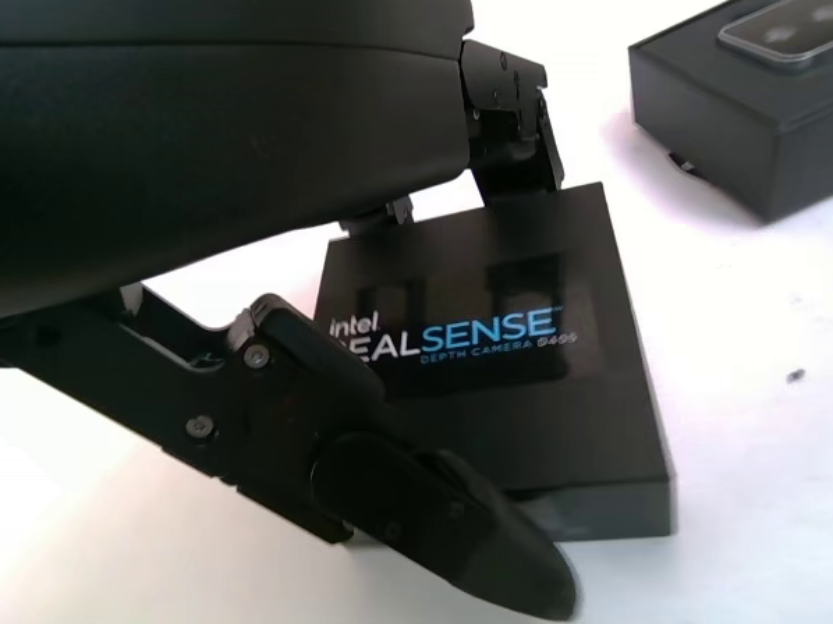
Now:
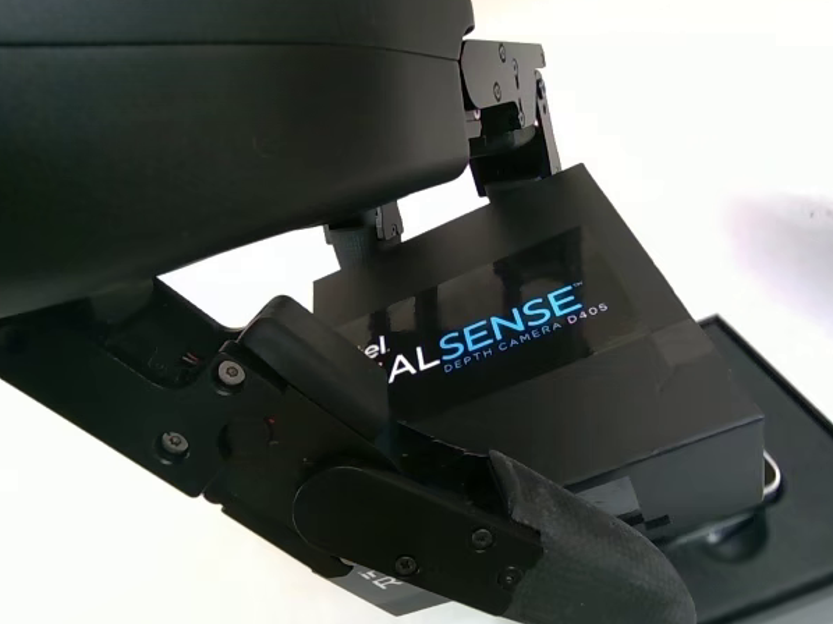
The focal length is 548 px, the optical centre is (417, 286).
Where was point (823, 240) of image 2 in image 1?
out of view
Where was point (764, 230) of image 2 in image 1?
out of view
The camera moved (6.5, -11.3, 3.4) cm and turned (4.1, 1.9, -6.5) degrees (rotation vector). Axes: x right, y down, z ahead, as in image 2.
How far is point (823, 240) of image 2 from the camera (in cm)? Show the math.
Same point in image 1: out of view, so can't triangulate
Depth ≈ 26.7 cm
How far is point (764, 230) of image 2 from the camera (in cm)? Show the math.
Same point in image 1: out of view, so can't triangulate
Depth ≈ 28.0 cm
